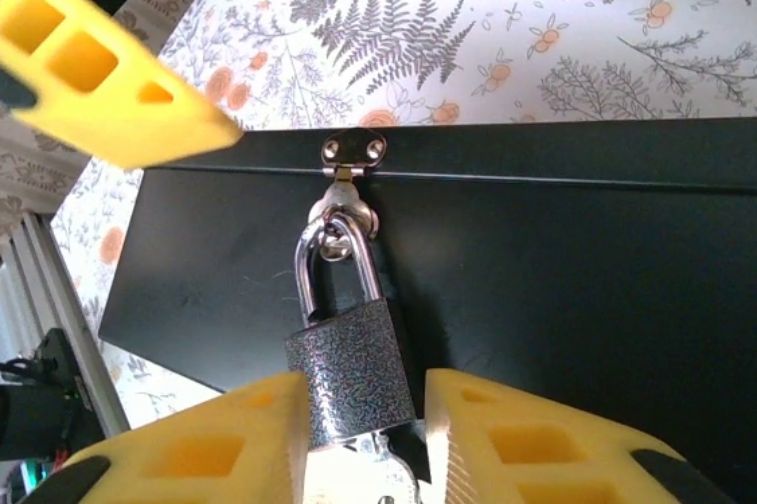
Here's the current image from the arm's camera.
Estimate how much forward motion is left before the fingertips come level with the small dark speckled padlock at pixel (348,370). The small dark speckled padlock at pixel (348,370): 0.024 m.
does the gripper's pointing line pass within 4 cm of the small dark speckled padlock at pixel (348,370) Yes.
